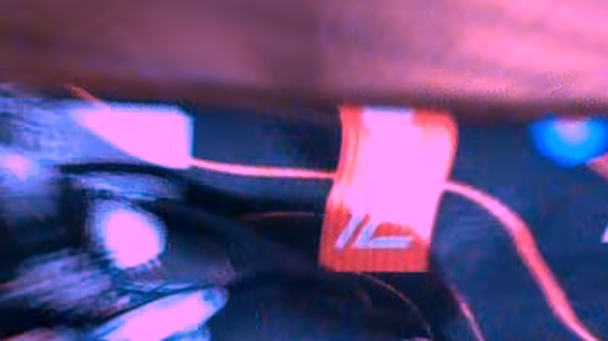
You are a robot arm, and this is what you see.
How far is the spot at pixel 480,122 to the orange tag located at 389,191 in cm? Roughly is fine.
around 3 cm
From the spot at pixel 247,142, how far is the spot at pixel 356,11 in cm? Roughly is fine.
around 4 cm
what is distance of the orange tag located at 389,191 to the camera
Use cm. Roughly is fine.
around 14 cm
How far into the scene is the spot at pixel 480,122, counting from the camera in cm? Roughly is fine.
around 14 cm
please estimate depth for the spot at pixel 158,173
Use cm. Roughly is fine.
around 11 cm
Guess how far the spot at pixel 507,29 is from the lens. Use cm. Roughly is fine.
around 14 cm
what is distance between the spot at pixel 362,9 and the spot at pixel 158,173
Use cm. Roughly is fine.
around 6 cm
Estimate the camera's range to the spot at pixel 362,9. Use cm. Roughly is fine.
around 13 cm
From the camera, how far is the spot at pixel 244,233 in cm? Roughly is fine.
around 12 cm
